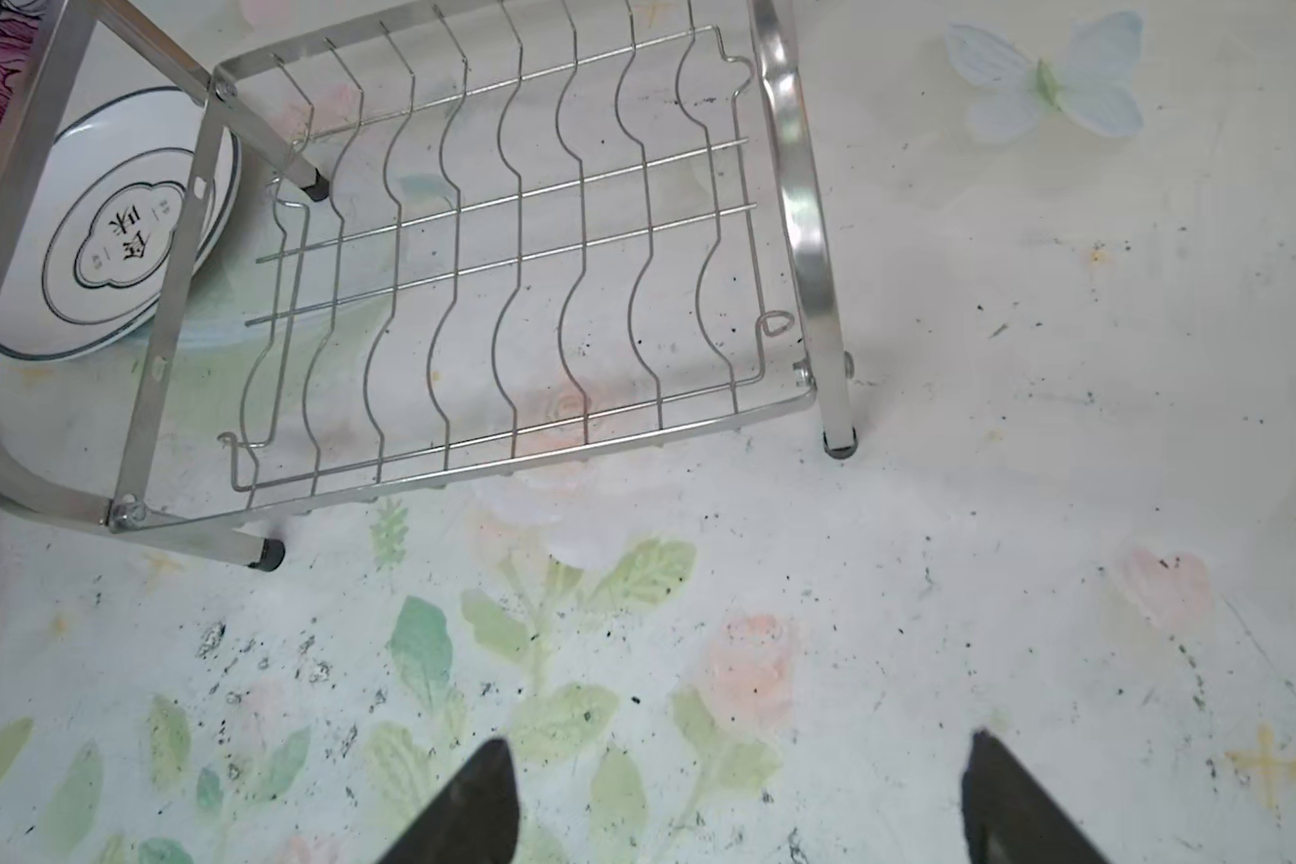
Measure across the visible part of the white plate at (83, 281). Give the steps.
True size ~ 19.0 cm
Edges: (58, 358), (147, 90)
Apparent size = sqrt((147 - 58)**2 + (358 - 90)**2) = 282 px
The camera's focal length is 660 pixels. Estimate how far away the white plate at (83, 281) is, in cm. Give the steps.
Distance = focal length * true size / apparent size = 660 * 19.0 / 282 = 44.5 cm
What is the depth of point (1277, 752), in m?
0.246
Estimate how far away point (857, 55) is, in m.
0.392
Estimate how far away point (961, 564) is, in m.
0.288
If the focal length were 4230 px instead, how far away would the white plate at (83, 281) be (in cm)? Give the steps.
Distance = focal length * true size / apparent size = 4230 * 19.0 / 282 = 285.0 cm
